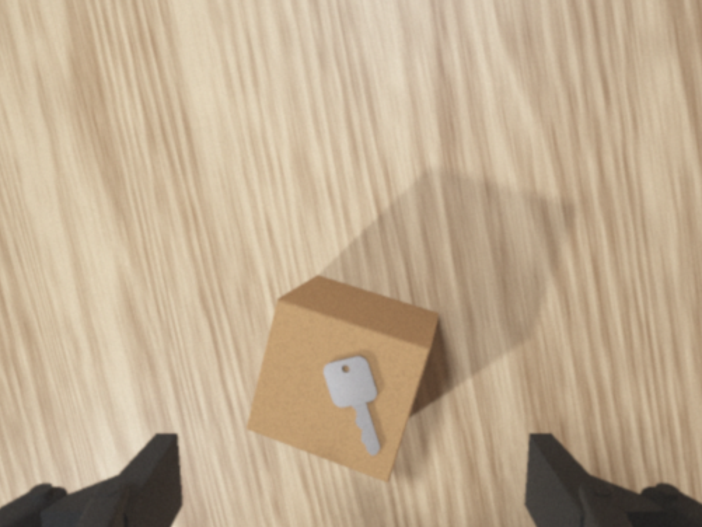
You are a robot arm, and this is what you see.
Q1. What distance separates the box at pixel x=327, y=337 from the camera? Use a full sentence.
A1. The distance between the camera and the box at pixel x=327, y=337 comes out to 25.1 cm.

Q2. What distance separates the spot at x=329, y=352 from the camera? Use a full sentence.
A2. The distance between the camera and the spot at x=329, y=352 comes out to 25.2 cm.

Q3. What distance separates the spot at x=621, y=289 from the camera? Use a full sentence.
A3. The distance between the camera and the spot at x=621, y=289 comes out to 28.5 cm.

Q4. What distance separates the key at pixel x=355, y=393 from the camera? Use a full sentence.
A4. The distance between the camera and the key at pixel x=355, y=393 comes out to 24.9 cm.

